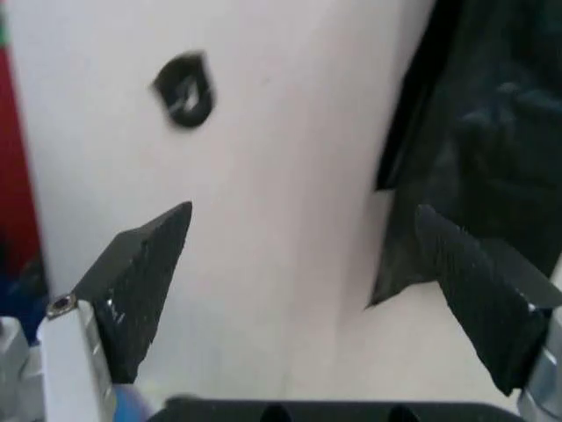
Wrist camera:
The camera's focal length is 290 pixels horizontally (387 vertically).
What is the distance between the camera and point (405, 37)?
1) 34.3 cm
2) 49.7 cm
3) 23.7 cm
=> 1)
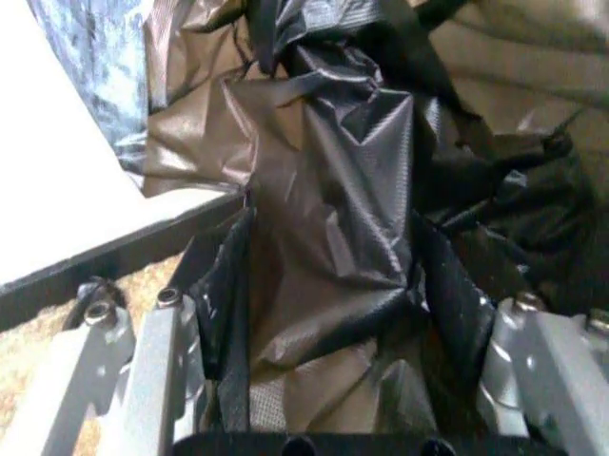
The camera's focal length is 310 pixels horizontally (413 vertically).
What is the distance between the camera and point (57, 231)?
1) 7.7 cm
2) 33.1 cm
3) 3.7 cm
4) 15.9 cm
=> 2)
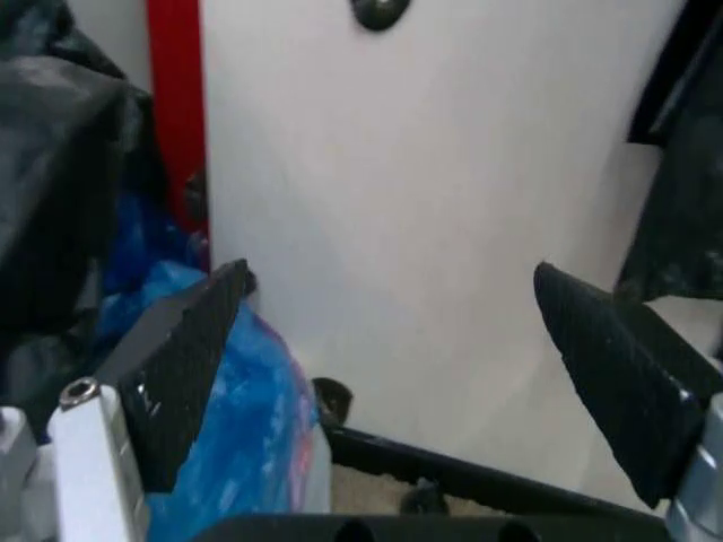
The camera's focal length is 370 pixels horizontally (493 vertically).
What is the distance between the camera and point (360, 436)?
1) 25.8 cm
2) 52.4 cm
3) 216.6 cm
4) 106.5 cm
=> 2)
